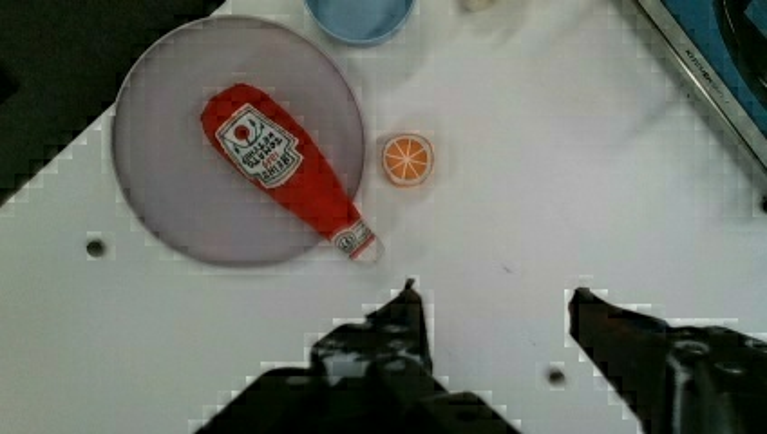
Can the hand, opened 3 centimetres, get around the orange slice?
nope
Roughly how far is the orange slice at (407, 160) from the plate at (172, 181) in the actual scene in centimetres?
~23.1 centimetres
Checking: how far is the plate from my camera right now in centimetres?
~54.8 centimetres
